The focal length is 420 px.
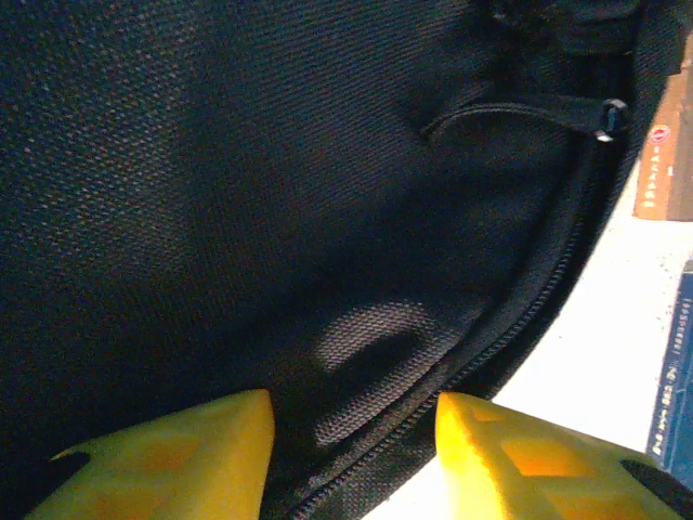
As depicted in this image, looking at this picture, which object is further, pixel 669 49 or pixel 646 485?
pixel 669 49

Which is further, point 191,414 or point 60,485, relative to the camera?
point 191,414

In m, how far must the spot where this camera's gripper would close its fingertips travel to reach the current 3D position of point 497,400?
0.100

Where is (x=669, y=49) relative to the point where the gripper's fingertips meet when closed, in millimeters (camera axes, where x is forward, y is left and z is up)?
(24, -89, 93)

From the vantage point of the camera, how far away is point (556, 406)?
0.630ft

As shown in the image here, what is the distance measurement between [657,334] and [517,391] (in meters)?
0.113

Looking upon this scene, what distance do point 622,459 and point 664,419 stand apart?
236mm

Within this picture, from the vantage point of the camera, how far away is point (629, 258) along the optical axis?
20.2cm

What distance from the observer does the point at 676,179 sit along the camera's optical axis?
0.186 meters

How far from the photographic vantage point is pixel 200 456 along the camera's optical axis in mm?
64

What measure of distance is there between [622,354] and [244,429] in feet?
0.695

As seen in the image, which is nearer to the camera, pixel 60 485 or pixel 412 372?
pixel 60 485

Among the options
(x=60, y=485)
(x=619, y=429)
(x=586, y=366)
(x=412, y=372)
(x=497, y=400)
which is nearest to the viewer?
(x=60, y=485)

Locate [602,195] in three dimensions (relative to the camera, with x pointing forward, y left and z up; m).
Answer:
(0.115, -0.070, 0.018)

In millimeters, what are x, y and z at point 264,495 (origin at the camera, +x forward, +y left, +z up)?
(91, 18, -52)

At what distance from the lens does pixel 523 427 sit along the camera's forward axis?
7.3 cm

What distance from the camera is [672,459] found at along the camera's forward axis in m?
0.245

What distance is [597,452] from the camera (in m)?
0.065

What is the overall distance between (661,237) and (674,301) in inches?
1.76

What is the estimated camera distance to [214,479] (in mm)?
60

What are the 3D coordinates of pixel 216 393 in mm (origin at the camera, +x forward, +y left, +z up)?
(95, 30, -30)

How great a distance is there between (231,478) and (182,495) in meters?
0.014

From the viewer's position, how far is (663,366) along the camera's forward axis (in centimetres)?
23.7

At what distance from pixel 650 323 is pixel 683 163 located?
0.086 meters

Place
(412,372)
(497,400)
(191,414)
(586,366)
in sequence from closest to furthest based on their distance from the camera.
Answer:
(191,414)
(412,372)
(497,400)
(586,366)

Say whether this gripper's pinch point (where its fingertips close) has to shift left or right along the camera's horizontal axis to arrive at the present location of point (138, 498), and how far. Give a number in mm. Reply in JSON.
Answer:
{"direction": "left", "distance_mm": 30}

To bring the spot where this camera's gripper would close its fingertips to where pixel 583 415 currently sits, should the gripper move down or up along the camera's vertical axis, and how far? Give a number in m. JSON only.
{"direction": "down", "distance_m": 0.042}
